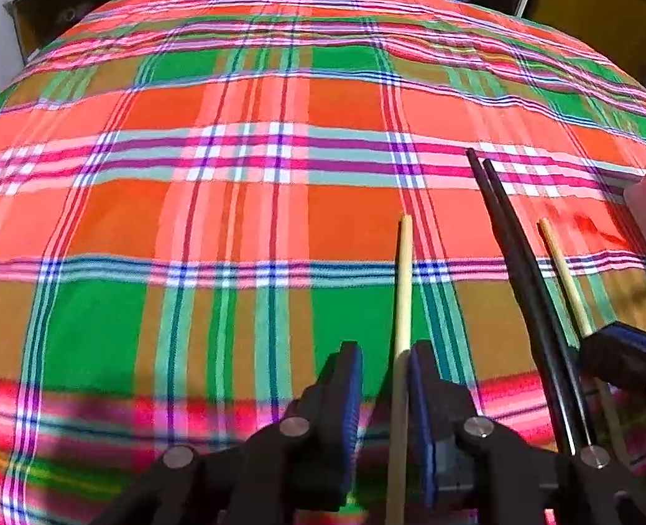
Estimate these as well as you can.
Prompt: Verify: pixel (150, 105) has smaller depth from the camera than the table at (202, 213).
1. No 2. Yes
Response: 1

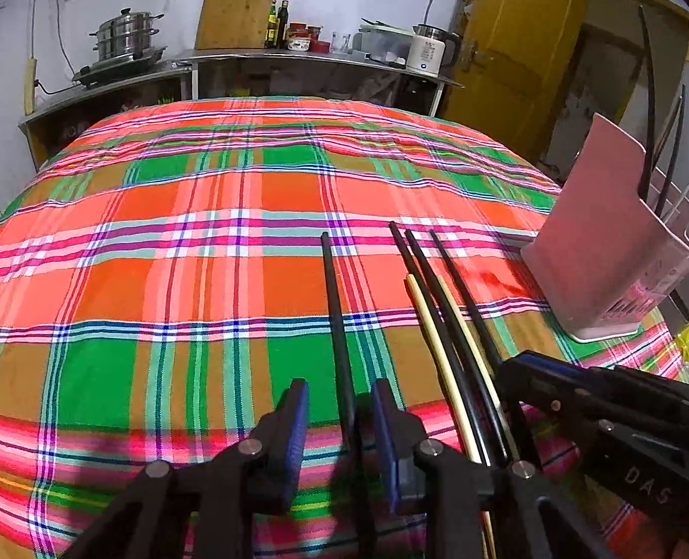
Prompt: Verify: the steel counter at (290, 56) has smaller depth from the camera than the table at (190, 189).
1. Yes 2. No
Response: 2

